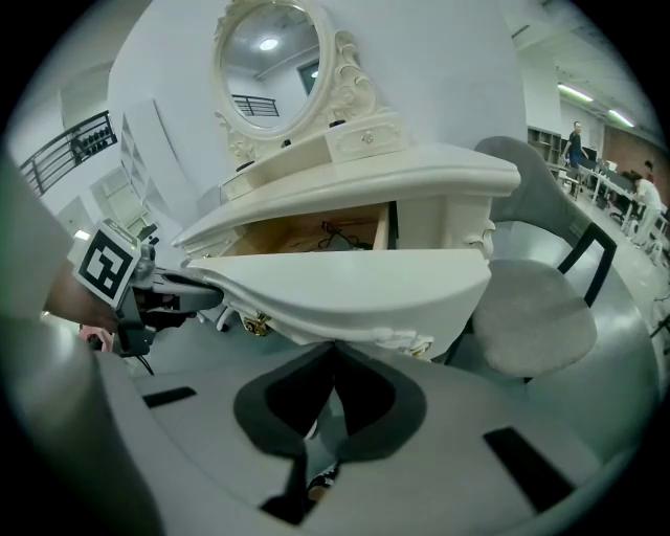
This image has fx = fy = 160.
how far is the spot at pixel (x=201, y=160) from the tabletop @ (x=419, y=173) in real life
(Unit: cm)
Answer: approx 123 cm
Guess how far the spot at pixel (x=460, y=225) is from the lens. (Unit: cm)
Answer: The spot at pixel (x=460, y=225) sits about 17 cm away.
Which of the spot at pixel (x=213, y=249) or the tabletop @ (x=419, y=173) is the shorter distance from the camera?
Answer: The tabletop @ (x=419, y=173).
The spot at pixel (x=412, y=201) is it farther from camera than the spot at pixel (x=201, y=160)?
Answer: no
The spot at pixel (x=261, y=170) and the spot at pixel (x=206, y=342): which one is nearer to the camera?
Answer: The spot at pixel (x=261, y=170) is closer to the camera.
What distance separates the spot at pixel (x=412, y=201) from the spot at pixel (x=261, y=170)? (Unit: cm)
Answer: I'd say 59 cm.
